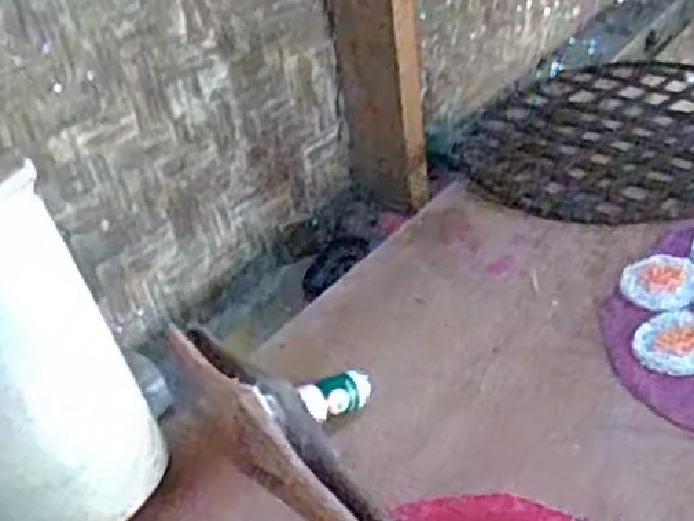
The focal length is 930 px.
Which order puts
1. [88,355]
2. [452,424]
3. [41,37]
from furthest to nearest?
[41,37], [452,424], [88,355]

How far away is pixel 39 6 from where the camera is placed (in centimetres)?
88.7

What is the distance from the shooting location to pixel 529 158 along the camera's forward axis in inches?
44.47

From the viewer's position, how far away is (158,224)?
1045mm

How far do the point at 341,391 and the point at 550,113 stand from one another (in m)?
0.616

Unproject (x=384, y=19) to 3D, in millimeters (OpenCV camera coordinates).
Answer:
(51, -289, 1176)

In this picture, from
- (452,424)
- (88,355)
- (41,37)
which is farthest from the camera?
(41,37)

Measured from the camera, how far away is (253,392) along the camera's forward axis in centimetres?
75.4

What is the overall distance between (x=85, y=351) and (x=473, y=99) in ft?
2.953

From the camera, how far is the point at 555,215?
3.376ft

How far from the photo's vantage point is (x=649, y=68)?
128.5cm

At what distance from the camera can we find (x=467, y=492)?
71.0cm

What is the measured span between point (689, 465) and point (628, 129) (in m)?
0.591

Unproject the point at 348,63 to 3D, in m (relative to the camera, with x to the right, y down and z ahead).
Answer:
(0.008, -0.242, 1.209)

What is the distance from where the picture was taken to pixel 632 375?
0.784 m

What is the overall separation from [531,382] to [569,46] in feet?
3.259

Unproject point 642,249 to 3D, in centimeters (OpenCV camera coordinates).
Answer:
(30.8, -1.3, 93.8)

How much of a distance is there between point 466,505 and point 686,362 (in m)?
0.249

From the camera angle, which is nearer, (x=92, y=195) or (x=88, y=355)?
(x=88, y=355)

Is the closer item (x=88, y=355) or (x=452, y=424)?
(x=88, y=355)

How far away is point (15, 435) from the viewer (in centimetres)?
65.5

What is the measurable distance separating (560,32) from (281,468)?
1.154 m
